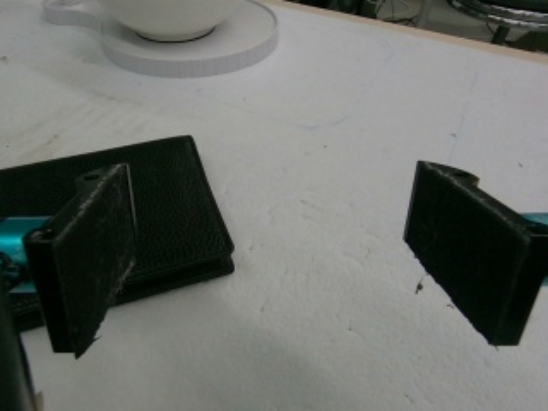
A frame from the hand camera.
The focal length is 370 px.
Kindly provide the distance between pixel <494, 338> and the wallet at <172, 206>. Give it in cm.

13.7 centimetres

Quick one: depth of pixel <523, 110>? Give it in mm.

289 millimetres

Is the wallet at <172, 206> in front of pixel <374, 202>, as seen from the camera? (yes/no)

Yes

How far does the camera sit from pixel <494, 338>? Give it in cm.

8.2 centimetres

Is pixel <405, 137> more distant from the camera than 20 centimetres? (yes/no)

Yes

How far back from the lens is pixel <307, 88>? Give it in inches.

11.6 inches

